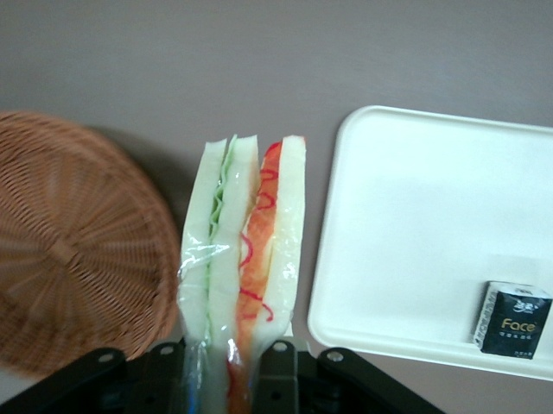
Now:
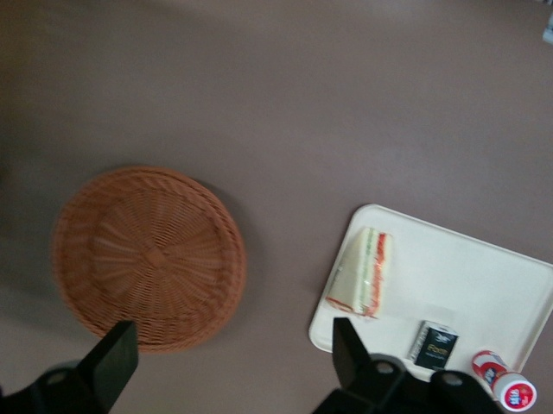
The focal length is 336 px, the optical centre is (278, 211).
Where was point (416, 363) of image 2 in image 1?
[482, 349]
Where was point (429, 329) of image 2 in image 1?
[497, 295]
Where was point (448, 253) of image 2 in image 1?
[514, 164]
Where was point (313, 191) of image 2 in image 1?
[267, 106]
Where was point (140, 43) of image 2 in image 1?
out of view
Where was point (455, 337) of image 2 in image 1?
[547, 302]
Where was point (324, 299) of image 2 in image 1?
[323, 273]
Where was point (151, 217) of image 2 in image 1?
[42, 194]
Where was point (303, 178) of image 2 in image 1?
[247, 87]
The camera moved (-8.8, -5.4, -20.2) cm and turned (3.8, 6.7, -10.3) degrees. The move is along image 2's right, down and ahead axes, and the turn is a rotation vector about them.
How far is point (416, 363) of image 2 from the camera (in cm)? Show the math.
In image 1: (482, 349)
Lens distortion: small
Without the rotation = (482, 349) rotated by (-3.8, -6.7, 10.3) degrees = (409, 397)
Shift in y = 397 - 363 = 34 px
Pixels from centre = 397 - 211 = 186 px
Depth = (focal length × move down - pixels from centre × move ahead) / shift = (336 × (-5.4) - 186 × (-20.2)) / 34 = (-1814.4 - (-3757.2)) / 34 = 1942.8 / 34 = 57.1 cm
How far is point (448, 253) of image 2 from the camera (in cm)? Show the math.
In image 1: (514, 164)
Lens distortion: small
Without the rotation = (514, 164) rotated by (-3.8, -6.7, 10.3) degrees = (461, 225)
Shift in y = 225 - 253 = -28 px
Pixels from centre = 225 - 211 = 14 px
Depth = (focal length × move down - pixels from centre × move ahead) / shift = (336 × (-5.4) - 14 × (-20.2)) / (-28) = (-1814.4 - (-282.8)) / (-28) = -1531.6 / (-28) = 54.7 cm
